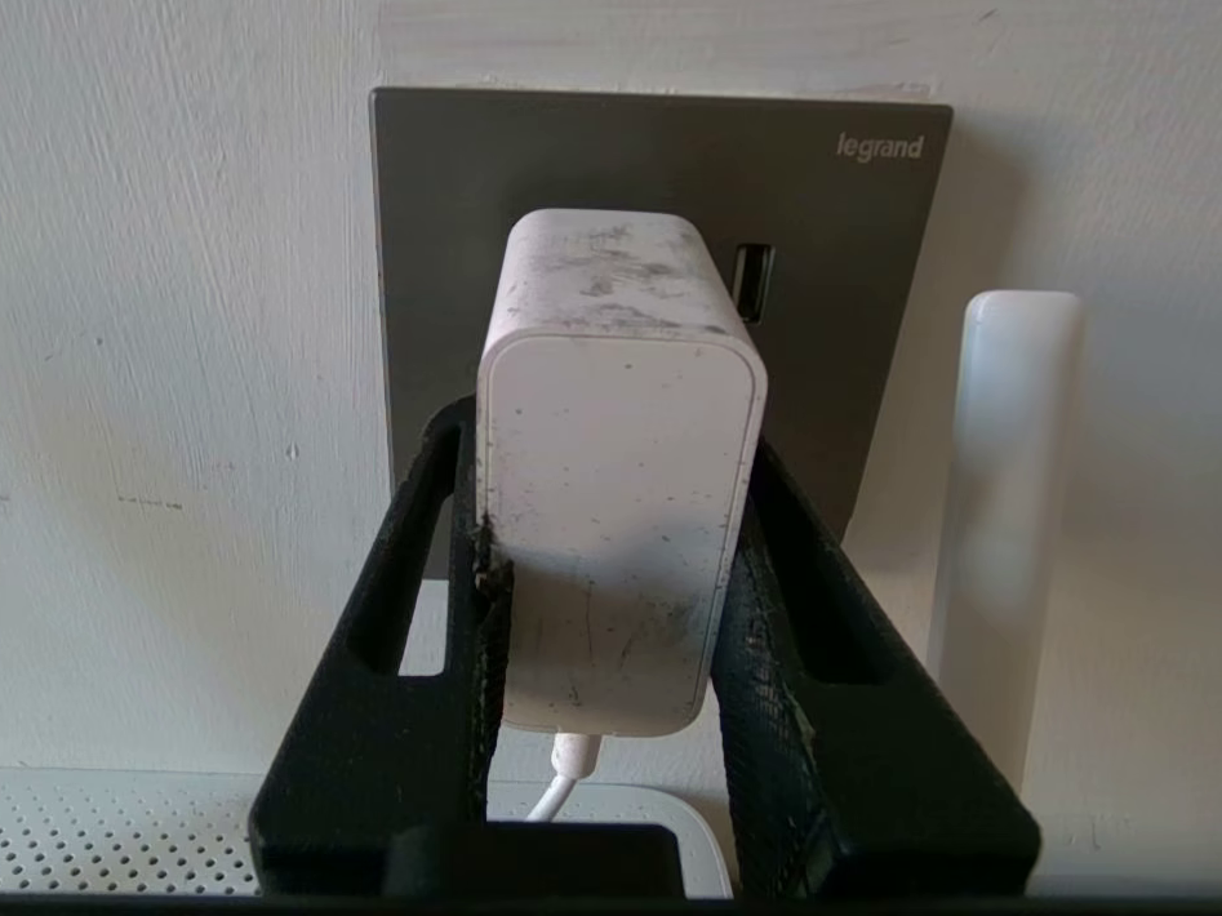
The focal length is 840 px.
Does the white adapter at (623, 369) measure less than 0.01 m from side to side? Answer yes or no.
no
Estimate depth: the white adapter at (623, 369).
8.6 cm
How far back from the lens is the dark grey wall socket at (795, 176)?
13.4 cm
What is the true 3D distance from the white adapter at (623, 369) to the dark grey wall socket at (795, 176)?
6.9 cm
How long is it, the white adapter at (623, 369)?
7.2 cm
